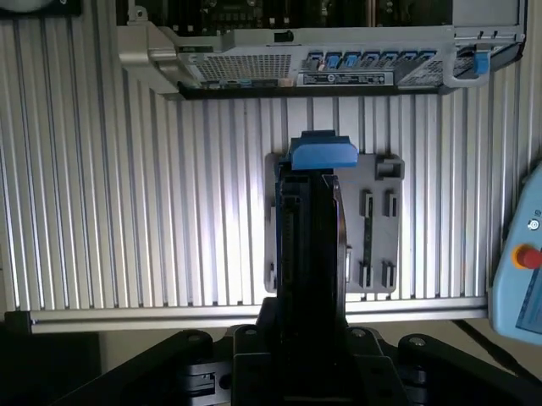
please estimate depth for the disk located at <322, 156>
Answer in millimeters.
119 millimeters

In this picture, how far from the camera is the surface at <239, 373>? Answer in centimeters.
9.0 centimeters

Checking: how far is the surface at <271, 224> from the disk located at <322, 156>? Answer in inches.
16.3 inches

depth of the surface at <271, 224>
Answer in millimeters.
530 millimeters

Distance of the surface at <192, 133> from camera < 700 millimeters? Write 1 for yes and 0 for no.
1

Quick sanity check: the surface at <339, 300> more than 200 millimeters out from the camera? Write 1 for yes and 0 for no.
0

